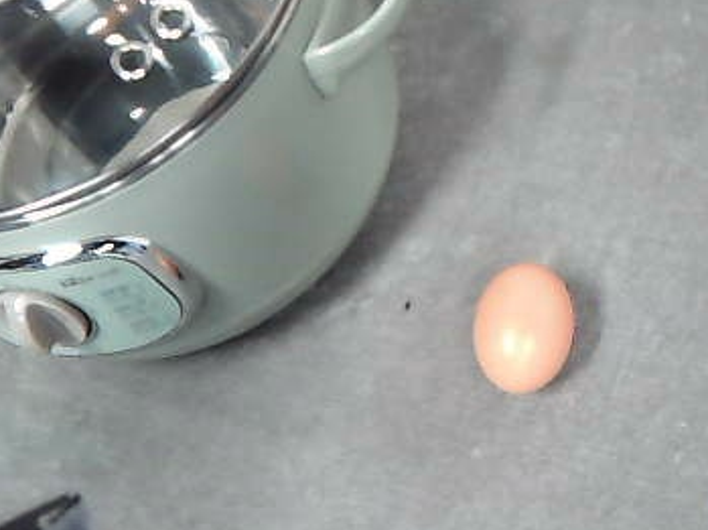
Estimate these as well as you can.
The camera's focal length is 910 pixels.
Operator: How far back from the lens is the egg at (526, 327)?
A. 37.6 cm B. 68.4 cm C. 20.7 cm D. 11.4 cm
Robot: A
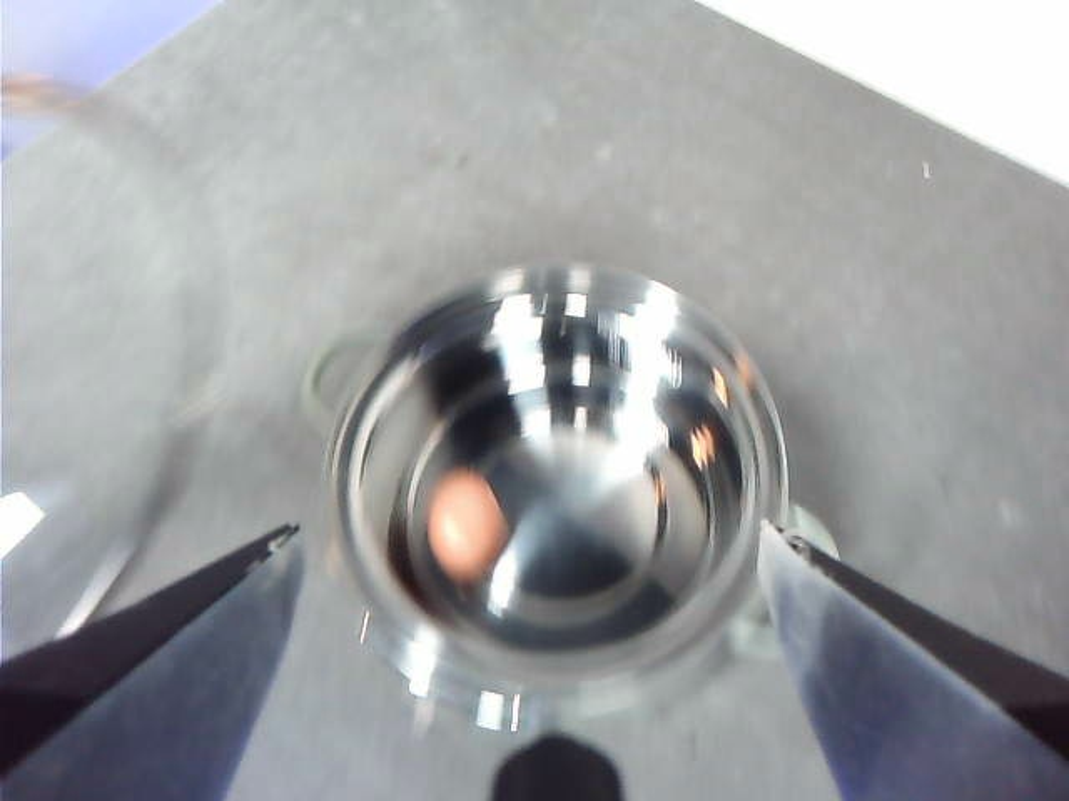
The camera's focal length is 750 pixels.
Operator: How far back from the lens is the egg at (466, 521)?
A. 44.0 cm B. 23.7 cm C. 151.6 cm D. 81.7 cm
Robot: A
